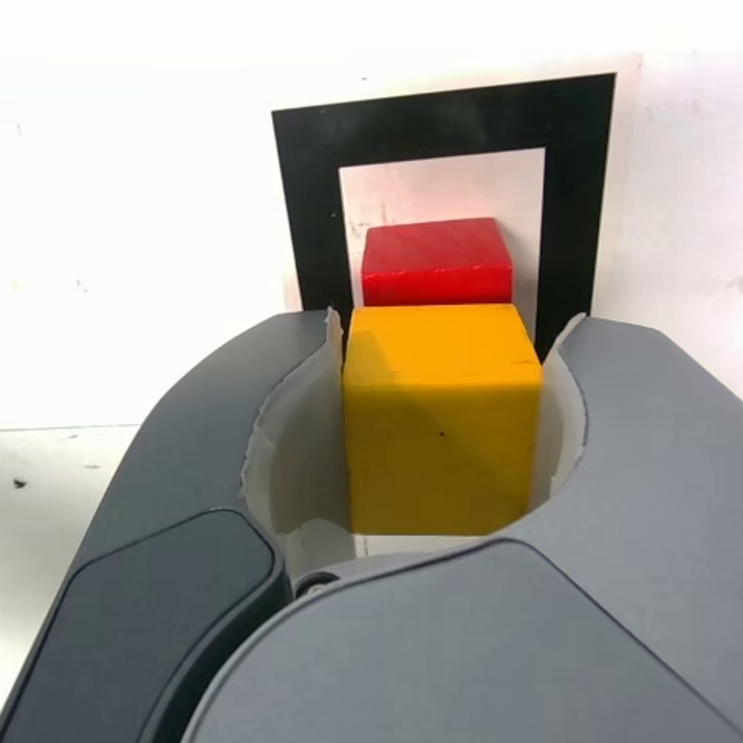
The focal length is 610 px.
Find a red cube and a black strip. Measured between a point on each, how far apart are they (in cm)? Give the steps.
Red cube: at (454, 262), depth ≈ 16.0 cm
Black strip: at (559, 116), depth ≈ 17.3 cm
Offset in the image plane ≈ 5.6 cm
Depth offset = 17.3 - 16.0 = 1.3 cm
Total distance = √(offset in the image plane² + depth offset²) = √(5.6² + 1.3²) = 5.7 cm
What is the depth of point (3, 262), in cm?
21.0
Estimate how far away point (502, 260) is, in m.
0.158
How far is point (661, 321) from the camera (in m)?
0.203
